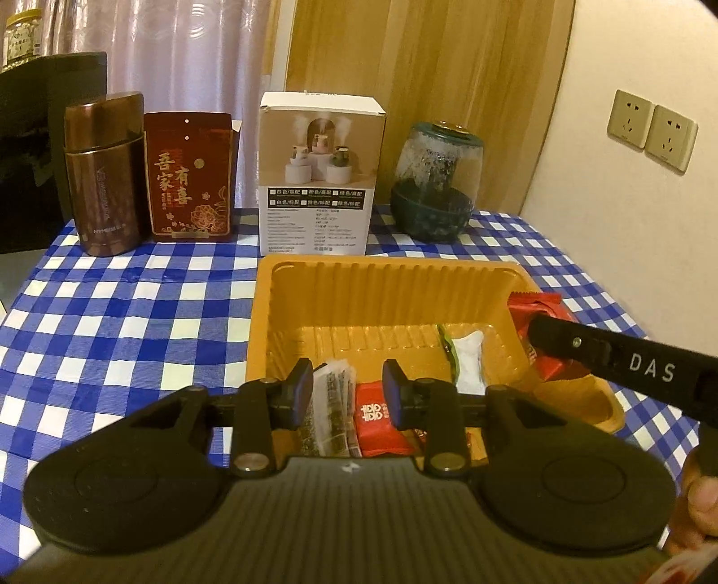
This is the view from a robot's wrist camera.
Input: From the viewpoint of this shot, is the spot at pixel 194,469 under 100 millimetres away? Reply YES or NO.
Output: YES
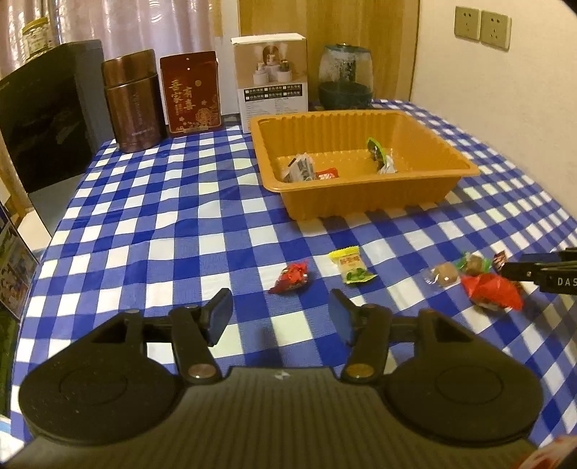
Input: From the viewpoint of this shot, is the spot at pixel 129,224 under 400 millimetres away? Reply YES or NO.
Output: YES
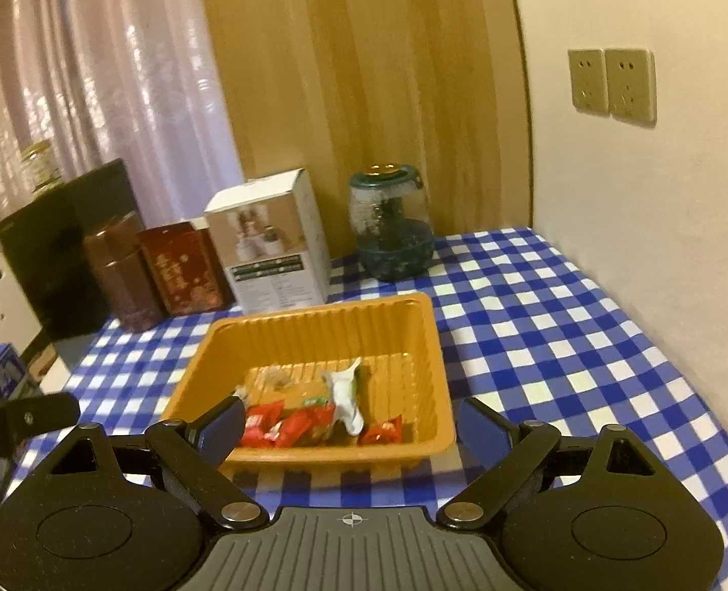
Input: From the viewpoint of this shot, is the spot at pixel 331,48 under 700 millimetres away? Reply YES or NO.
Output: YES
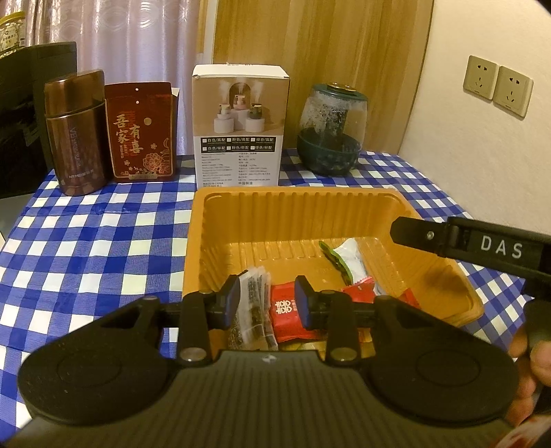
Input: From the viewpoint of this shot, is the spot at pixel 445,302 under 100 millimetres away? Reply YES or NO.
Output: NO
